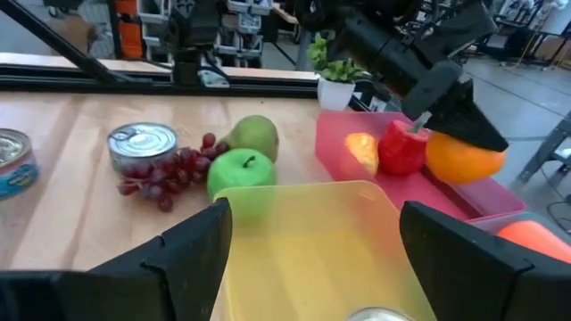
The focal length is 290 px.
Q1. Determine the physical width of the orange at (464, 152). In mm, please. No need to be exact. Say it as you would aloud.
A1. forty-six millimetres

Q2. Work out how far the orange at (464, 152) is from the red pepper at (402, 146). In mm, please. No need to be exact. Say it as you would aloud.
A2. one hundred forty-nine millimetres

